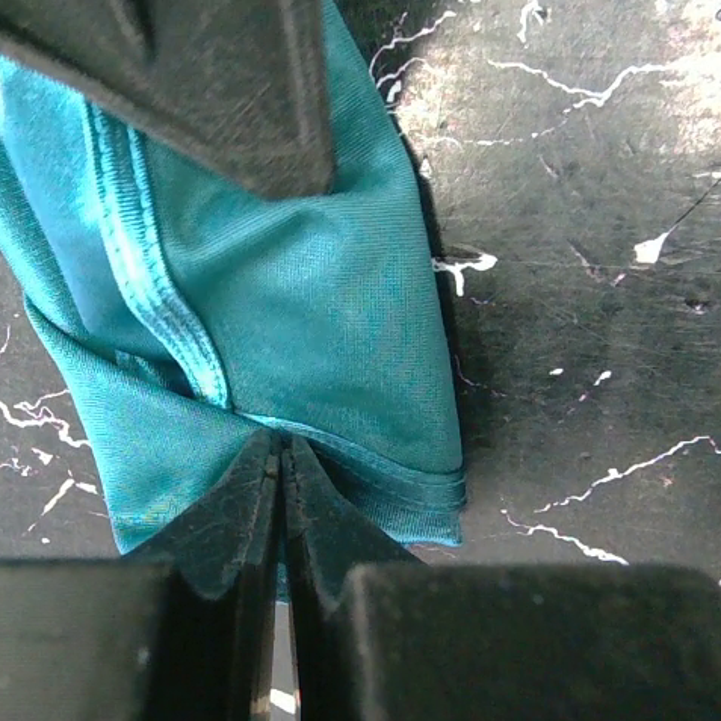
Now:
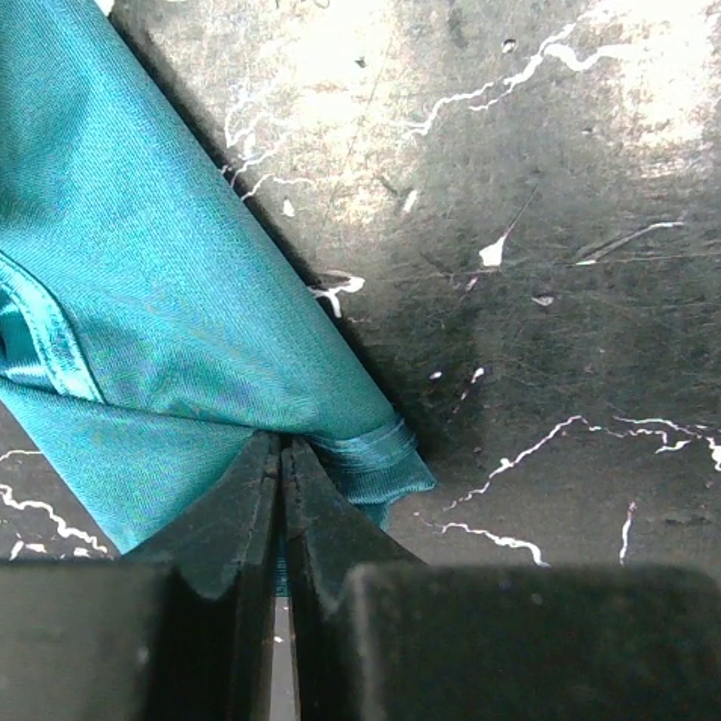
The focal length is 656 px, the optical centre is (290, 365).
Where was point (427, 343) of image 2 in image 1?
[553, 336]
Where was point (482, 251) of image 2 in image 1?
[638, 246]
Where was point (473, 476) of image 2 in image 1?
[575, 482]
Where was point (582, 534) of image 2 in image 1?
[681, 557]
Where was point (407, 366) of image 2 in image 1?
[526, 358]
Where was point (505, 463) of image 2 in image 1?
[613, 473]
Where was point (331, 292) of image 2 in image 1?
[457, 267]
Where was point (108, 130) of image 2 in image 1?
hidden
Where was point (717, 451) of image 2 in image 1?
out of view
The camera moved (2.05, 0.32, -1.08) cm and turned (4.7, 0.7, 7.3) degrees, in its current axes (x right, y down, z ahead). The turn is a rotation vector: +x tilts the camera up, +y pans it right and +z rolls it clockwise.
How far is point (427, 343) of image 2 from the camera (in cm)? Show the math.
In image 1: (553, 336)
Lens distortion: small
With the camera's turn undone = (553, 336) rotated by (-4.7, -0.7, -7.3) degrees = (541, 357)
Parallax in x = 541 - 427 = 114 px
Pixels from centre = 541 - 290 = 251 px
Depth = (focal length * move right - pixels from centre * move ahead) / parallax = (656 * 2.05 - 251 * (-1.08)) / 114 = (1344.8 - (-271.08)) / 114 = 1615.88 / 114 = 14.2 cm
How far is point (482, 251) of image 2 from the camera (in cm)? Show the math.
In image 1: (638, 246)
Lens distortion: small
With the camera's turn undone = (638, 246) rotated by (-4.7, -0.7, -7.3) degrees = (609, 260)
Parallax in x = 609 - 482 = 127 px
Pixels from centre = 609 - 290 = 319 px
Depth = (focal length * move right - pixels from centre * move ahead) / parallax = (656 * 2.05 - 319 * (-1.08)) / 127 = (1344.8 - (-344.52)) / 127 = 1689.32 / 127 = 13.3 cm
